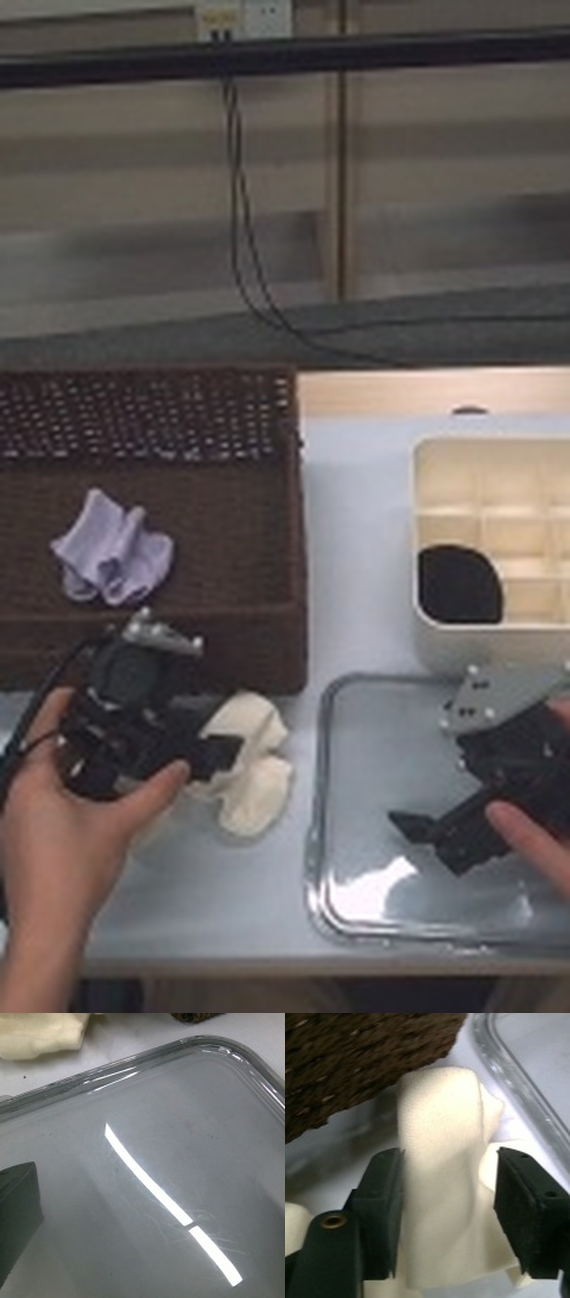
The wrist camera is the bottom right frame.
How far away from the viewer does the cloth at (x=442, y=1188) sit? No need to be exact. approx. 0.10 metres
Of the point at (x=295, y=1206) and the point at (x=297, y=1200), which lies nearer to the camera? the point at (x=295, y=1206)
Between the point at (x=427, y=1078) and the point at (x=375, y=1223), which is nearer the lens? the point at (x=375, y=1223)
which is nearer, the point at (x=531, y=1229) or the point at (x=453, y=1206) the point at (x=531, y=1229)
